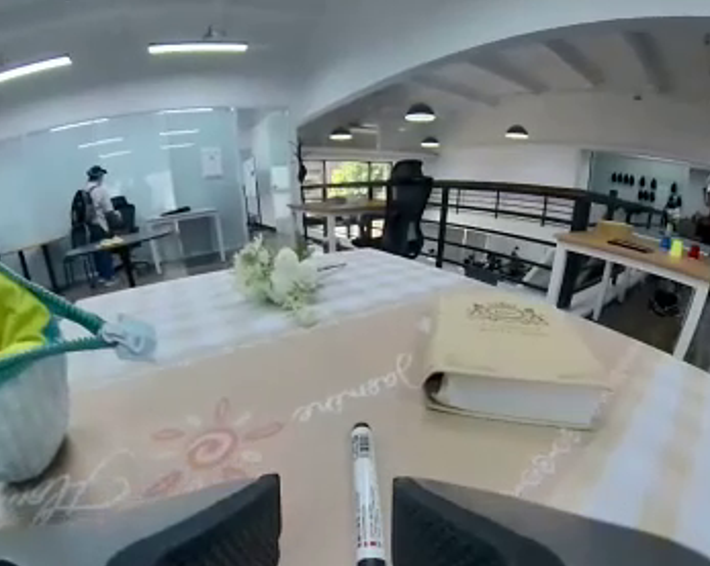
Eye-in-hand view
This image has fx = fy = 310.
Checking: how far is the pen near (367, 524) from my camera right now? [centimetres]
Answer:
15.1
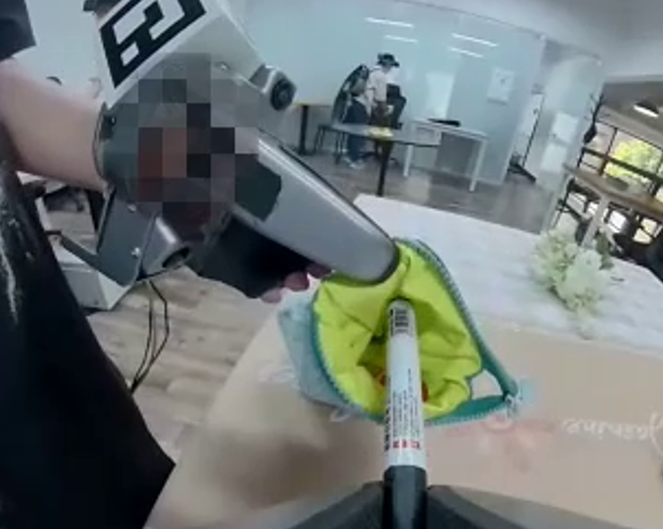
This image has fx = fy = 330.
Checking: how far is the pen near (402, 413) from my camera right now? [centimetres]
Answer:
11.7
